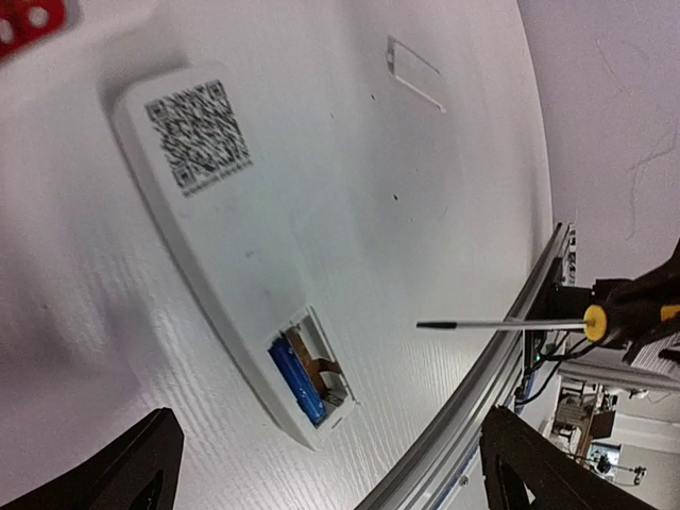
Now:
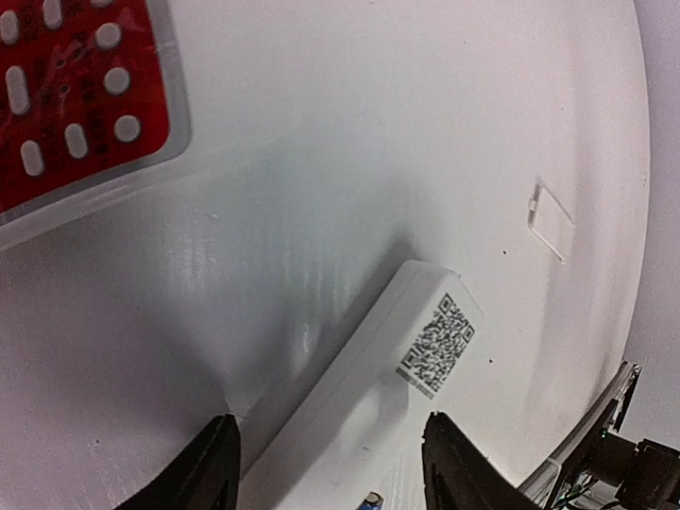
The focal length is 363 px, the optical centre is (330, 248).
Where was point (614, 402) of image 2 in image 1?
[558, 259]
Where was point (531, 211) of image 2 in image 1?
[390, 63]
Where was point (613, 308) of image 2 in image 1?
[522, 164]
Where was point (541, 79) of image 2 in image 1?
out of view
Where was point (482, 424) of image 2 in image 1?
[416, 269]
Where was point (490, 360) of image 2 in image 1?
[392, 195]
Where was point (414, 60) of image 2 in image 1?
out of view
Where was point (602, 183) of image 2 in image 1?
[468, 45]
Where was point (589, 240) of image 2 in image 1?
[468, 94]
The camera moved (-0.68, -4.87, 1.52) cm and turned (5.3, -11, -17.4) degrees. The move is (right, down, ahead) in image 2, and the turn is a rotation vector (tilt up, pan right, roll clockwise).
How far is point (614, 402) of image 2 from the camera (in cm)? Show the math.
In image 1: (558, 259)
Lens distortion: too large to triangulate
Estimated depth ≈ 37.6 cm
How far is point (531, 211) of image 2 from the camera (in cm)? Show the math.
In image 1: (390, 63)
Lens distortion: too large to triangulate
Estimated depth ≈ 16.4 cm
